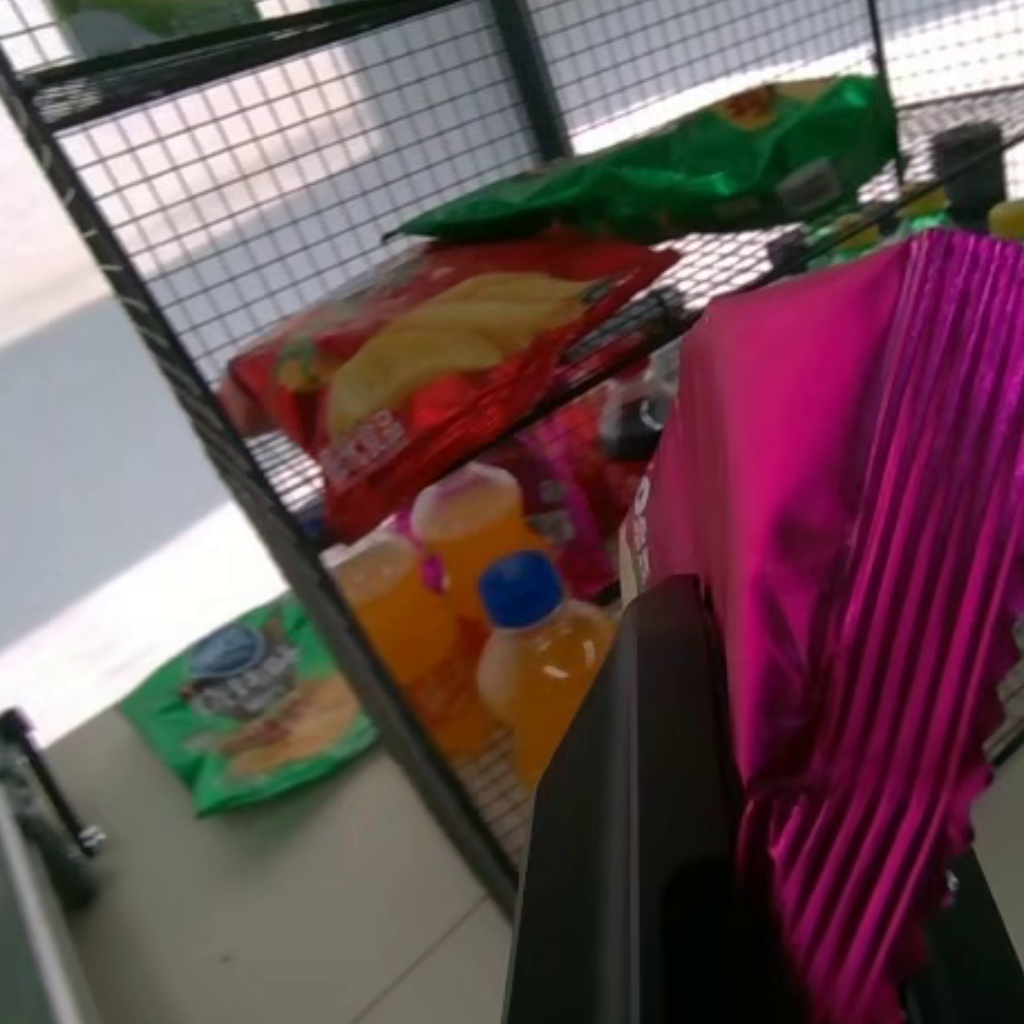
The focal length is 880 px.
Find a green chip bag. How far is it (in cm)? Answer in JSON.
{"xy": [772, 155], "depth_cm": 31.9}
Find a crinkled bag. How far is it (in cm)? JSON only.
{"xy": [857, 470], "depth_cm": 6.4}
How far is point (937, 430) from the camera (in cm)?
6.2
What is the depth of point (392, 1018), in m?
0.355
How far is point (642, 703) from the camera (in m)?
0.073
